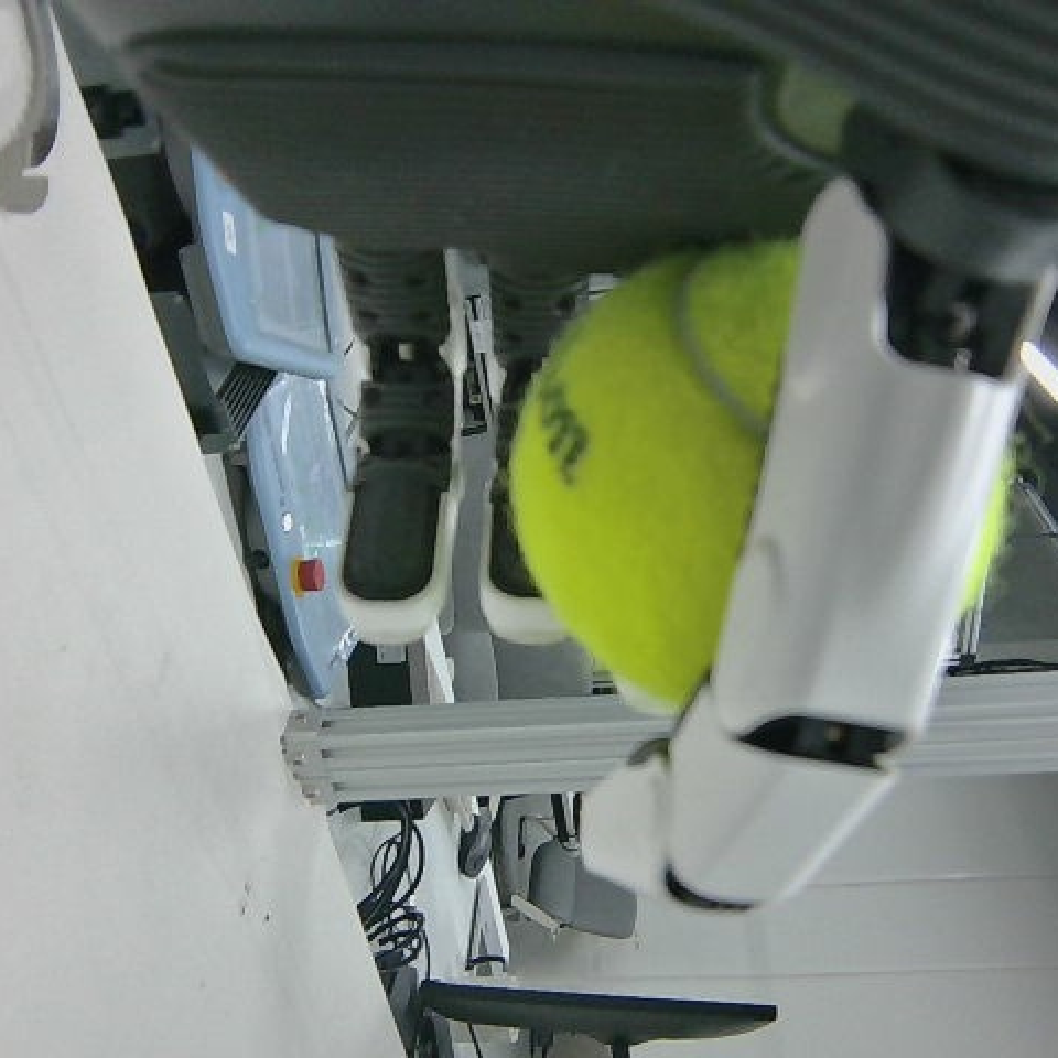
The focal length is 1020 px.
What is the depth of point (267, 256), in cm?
69.5
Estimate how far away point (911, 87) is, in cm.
6.2
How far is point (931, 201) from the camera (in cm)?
7.1
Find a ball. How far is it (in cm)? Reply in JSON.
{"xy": [646, 408], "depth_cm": 10.3}
